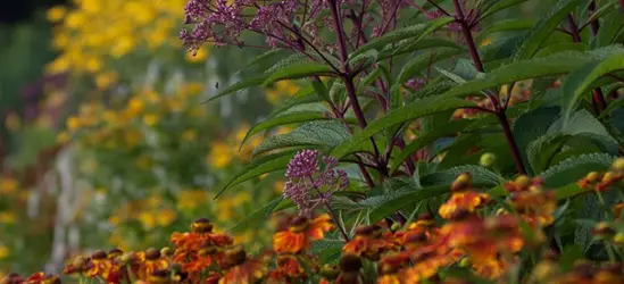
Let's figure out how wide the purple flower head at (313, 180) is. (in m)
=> 0.06
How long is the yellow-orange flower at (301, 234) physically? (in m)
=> 0.06
